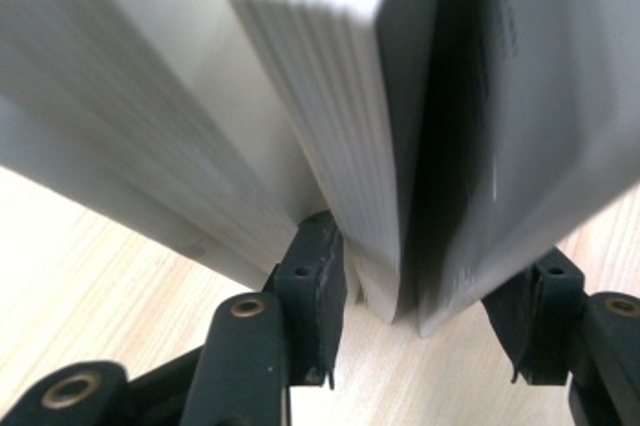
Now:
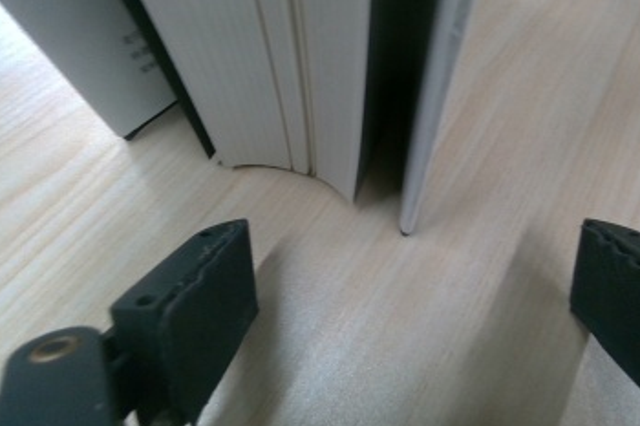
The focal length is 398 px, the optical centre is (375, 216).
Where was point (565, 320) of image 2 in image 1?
[504, 375]
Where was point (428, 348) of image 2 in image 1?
[439, 396]
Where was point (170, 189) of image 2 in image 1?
hidden
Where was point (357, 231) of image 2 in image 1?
[398, 337]
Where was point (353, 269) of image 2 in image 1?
[399, 359]
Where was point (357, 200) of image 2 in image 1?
[395, 319]
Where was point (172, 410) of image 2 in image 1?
on the gripper
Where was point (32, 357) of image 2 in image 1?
on the gripper
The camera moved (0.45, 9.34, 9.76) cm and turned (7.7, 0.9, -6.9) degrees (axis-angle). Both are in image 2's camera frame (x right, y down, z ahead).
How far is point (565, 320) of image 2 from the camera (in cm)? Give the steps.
In image 1: (504, 375)
Lens distortion: small
Without the rotation = (504, 375) rotated by (-7.7, -0.9, 6.9) degrees = (481, 455)
Shift in y = 455 - 320 = 135 px
Pixels from centre = 455 - 216 = 239 px
Depth = (focal length * move down - pixels from centre * move ahead) / shift = (398 * 9.34 - 239 * 9.76) / 135 = (3717.32 - 2332.64) / 135 = 1384.68 / 135 = 10.3 cm
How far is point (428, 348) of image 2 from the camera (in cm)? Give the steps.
In image 1: (439, 396)
Lens distortion: small
Without the rotation = (439, 396) rotated by (-7.7, -0.9, 6.9) degrees = (410, 471)
Shift in y = 471 - 348 = 123 px
Pixels from centre = 471 - 216 = 255 px
Depth = (focal length * move down - pixels from centre * move ahead) / shift = (398 * 9.34 - 255 * 9.76) / 123 = (3717.32 - 2488.8) / 123 = 1228.52 / 123 = 10.0 cm
